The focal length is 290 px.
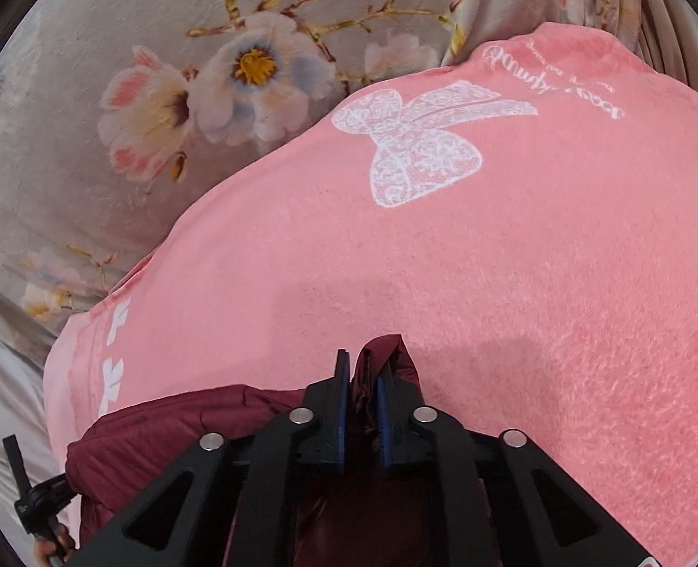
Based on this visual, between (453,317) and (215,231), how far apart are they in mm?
327

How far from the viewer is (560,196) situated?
0.158 meters

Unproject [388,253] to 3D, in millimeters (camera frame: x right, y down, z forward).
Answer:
(28, -22, 208)

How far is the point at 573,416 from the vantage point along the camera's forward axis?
0.092 meters

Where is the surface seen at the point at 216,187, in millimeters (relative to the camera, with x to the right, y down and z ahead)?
(-227, -163, 438)

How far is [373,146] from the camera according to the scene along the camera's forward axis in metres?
0.303

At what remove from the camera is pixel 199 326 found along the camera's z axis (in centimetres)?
28.4

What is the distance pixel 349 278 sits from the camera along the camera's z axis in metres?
0.213

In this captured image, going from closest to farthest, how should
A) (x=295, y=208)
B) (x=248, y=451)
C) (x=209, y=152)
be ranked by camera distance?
1. (x=248, y=451)
2. (x=295, y=208)
3. (x=209, y=152)

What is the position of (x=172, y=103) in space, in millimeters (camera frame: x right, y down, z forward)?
(-253, -254, 294)

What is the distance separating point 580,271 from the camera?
0.417 feet

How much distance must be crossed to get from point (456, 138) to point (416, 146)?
4.2 centimetres

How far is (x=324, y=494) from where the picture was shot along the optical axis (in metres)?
0.119

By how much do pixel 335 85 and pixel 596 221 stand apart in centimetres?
41.0

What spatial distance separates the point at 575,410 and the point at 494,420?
0.136 feet

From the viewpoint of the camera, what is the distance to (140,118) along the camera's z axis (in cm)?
28.1

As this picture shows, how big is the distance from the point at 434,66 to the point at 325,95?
7.53 inches

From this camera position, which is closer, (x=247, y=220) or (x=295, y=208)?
(x=295, y=208)

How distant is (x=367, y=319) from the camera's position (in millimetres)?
183

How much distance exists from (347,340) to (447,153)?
0.188 metres

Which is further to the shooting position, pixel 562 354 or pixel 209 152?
pixel 209 152

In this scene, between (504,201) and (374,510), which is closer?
(374,510)

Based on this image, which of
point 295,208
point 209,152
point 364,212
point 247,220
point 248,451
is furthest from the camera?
point 209,152
